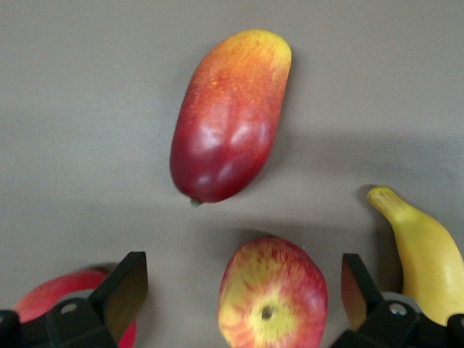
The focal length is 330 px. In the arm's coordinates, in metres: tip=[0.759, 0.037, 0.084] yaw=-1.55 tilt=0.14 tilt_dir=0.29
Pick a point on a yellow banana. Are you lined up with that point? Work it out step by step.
Yellow banana: pixel (425, 258)
Spot straight below the gripper: (251, 248)
Error right in the image: about 0.113 m
Error up in the image: about -0.011 m
Image right, in the arm's axes = (cos(yaw), sin(yaw)) = (cos(-1.55), sin(-1.55)) = (0.021, -1.000)
Image up, in the arm's axes = (-sin(yaw), cos(yaw)) = (1.000, 0.021)
Move = error right * image right + error up * image up = 0.113 * (0.021, -1.000) + (-0.011) * (1.000, 0.021) = (-0.009, -0.113) m
Goal = tip + move = (0.759, 0.037) + (-0.009, -0.113) = (0.750, -0.076) m
Distance to move = sqrt((-0.009)^2 + (-0.113)^2) = 0.113 m
Lined up (within 0.02 m)? 0.113 >= 0.02, so no
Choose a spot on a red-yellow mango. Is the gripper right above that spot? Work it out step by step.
Red-yellow mango: pixel (230, 117)
Spot straight below the gripper: (251, 248)
Error right in the image: about -0.009 m
Error up in the image: about 0.081 m
Image right, in the arm's axes = (cos(yaw), sin(yaw)) = (cos(-1.55), sin(-1.55)) = (0.021, -1.000)
Image up, in the arm's axes = (-sin(yaw), cos(yaw)) = (1.000, 0.021)
Move = error right * image right + error up * image up = -0.009 * (0.021, -1.000) + 0.081 * (1.000, 0.021) = (0.081, 0.011) m
Goal = tip + move = (0.759, 0.037) + (0.081, 0.011) = (0.840, 0.048) m
Distance to move = sqrt(0.081^2 + 0.011^2) = 0.082 m
Lined up (within 0.02 m)? 0.082 >= 0.02, so no
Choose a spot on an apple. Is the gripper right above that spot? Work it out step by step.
Apple: pixel (273, 291)
Spot straight below the gripper: (251, 248)
Error right in the image: about 0.014 m
Error up in the image: about -0.020 m
Image right, in the arm's axes = (cos(yaw), sin(yaw)) = (cos(-1.55), sin(-1.55)) = (0.021, -1.000)
Image up, in the arm's axes = (-sin(yaw), cos(yaw)) = (1.000, 0.021)
Move = error right * image right + error up * image up = 0.014 * (0.021, -1.000) + (-0.020) * (1.000, 0.021) = (-0.020, -0.014) m
Goal = tip + move = (0.759, 0.037) + (-0.020, -0.014) = (0.739, 0.023) m
Distance to move = sqrt((-0.020)^2 + (-0.014)^2) = 0.024 m
Lined up (within 0.02 m)? 0.024 >= 0.02, so no
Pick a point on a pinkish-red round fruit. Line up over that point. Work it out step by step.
Pinkish-red round fruit: pixel (53, 289)
Spot straight below the gripper: (251, 248)
Error right in the image: about -0.128 m
Error up in the image: about -0.025 m
Image right, in the arm's axes = (cos(yaw), sin(yaw)) = (cos(-1.55), sin(-1.55)) = (0.021, -1.000)
Image up, in the arm's axes = (-sin(yaw), cos(yaw)) = (1.000, 0.021)
Move = error right * image right + error up * image up = -0.128 * (0.021, -1.000) + (-0.025) * (1.000, 0.021) = (-0.028, 0.127) m
Goal = tip + move = (0.759, 0.037) + (-0.028, 0.127) = (0.731, 0.164) m
Distance to move = sqrt((-0.028)^2 + 0.127^2) = 0.130 m
Lined up before moving (within 0.02 m)? 0.130 >= 0.02, so no
